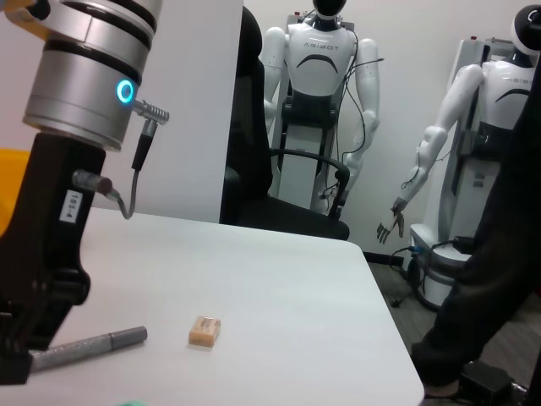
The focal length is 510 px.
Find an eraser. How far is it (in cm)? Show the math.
Location: (205, 330)
Opposite edges: (191, 329), (217, 334)
Size in the image = √((217 − 191)² + (334 − 329)²) = 26 px
Physical size ≈ 2.4 cm
Depth = focal length × physical size / size in the image = 510 × 2.4 / 26 = 47.1 cm
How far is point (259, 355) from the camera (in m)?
0.46
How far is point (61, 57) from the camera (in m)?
0.29
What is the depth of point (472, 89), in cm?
234.3
